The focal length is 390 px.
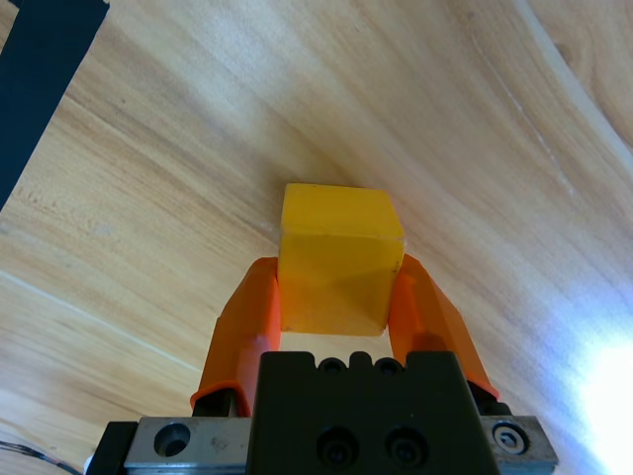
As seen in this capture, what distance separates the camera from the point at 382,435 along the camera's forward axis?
0.215 ft

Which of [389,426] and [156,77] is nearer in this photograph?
[389,426]

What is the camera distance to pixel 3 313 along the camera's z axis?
0.190 meters

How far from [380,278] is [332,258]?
1.7 cm

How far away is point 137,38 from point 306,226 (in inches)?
3.19

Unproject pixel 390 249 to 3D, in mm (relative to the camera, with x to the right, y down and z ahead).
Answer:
(23, 1, 120)

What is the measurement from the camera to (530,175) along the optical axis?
15.2cm

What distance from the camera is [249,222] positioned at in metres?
0.162

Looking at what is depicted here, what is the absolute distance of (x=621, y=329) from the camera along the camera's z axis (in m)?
0.202

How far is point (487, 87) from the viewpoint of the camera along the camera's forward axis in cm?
13.3

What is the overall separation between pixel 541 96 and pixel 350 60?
0.069 metres

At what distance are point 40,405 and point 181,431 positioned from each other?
0.217 metres

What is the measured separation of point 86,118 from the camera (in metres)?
0.137

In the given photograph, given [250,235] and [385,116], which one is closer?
[385,116]

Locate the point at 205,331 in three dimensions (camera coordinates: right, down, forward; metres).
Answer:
(-0.057, 0.044, 0.199)

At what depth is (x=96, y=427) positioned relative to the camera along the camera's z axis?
0.248 meters

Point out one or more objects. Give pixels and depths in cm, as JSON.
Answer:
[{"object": "yellow cube", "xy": [338, 270], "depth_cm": 12.4}]

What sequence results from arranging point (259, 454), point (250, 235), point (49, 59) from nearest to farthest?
point (259, 454)
point (49, 59)
point (250, 235)
